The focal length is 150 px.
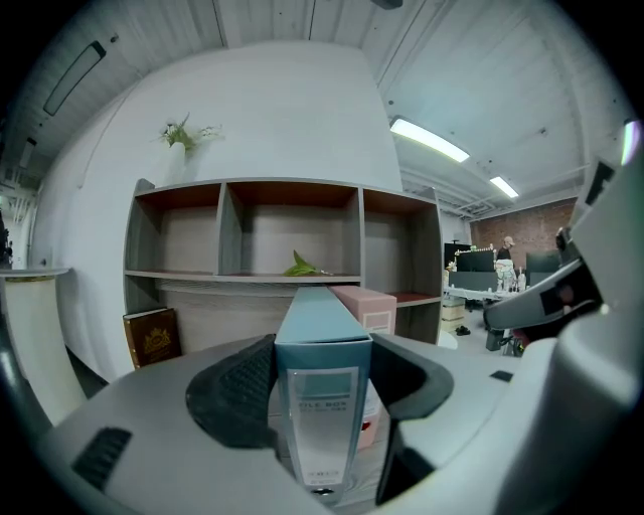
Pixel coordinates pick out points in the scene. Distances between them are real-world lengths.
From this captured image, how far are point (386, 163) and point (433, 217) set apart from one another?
295 millimetres

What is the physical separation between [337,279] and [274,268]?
20.2cm

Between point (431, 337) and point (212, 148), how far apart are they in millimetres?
972

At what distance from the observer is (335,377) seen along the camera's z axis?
74mm

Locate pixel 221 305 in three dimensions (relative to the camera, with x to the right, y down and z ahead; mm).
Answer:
(-289, 132, 391)

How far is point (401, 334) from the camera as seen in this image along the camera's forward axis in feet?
1.553

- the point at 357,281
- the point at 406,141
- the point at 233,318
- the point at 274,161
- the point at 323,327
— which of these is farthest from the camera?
the point at 406,141

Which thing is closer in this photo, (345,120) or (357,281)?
(357,281)

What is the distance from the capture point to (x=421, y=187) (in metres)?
2.785

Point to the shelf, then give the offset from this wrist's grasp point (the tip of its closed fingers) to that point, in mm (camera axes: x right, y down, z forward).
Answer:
(232, 230), offset (-226, -127, 235)

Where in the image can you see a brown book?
(152,337)

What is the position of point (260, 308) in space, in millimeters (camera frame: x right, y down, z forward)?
(-173, 138, 409)

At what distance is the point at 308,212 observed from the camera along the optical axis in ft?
1.454

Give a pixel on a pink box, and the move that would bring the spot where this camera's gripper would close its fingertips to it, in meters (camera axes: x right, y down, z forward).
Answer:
[368,307], offset (0.055, 0.008, 0.079)

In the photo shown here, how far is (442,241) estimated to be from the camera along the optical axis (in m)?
0.359

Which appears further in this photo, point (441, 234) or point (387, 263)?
point (387, 263)

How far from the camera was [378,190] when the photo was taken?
33.7 centimetres

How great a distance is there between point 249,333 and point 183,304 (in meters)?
0.231

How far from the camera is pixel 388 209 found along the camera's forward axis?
44.4 cm

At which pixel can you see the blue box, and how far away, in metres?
[324, 333], 0.086 metres

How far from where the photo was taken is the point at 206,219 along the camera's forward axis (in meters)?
0.394
